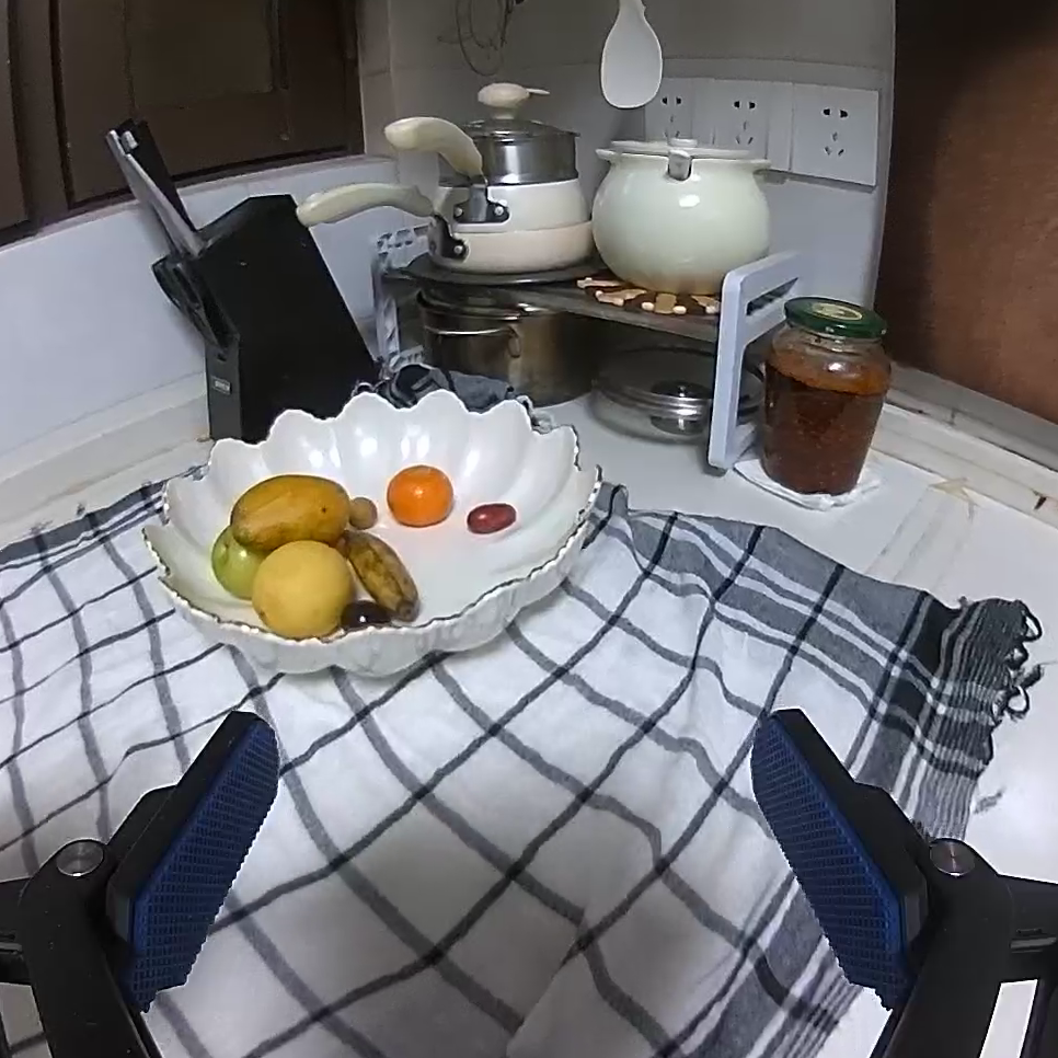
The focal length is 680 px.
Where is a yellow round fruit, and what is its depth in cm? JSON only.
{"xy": [302, 588], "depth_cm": 35.0}
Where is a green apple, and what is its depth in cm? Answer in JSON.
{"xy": [233, 560], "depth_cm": 38.2}
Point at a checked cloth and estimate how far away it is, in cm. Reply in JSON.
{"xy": [461, 818], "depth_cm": 28.7}
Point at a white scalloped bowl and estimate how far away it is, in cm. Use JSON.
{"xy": [505, 445], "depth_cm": 49.7}
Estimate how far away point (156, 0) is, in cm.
46.4
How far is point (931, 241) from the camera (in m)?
0.44
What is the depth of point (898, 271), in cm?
47.9
